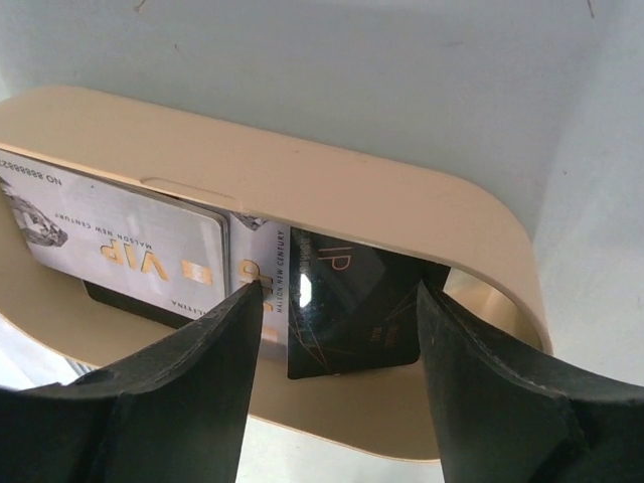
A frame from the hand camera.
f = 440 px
**Question:** In 3D, how far are the fingertips from the smooth beige oval tray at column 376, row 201? Use a full sentence.
**Answer:** Measured at the fingertips, my distance to the smooth beige oval tray is 5 cm.

